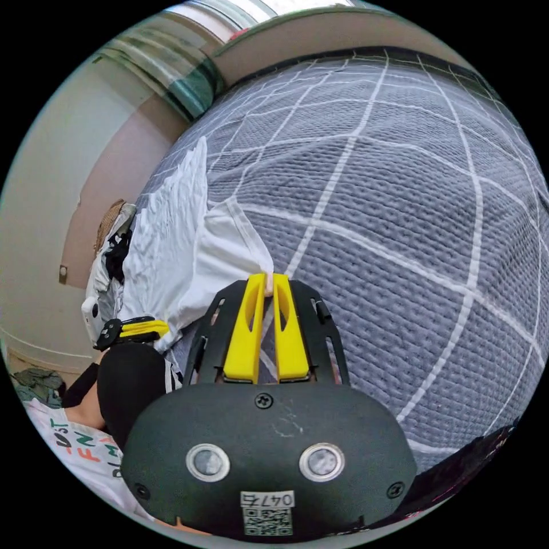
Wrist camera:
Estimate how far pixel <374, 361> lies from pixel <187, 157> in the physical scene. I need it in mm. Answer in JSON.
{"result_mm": 801}
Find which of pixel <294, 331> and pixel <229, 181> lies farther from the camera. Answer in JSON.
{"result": "pixel <229, 181>"}
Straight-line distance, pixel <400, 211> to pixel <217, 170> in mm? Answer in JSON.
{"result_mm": 404}
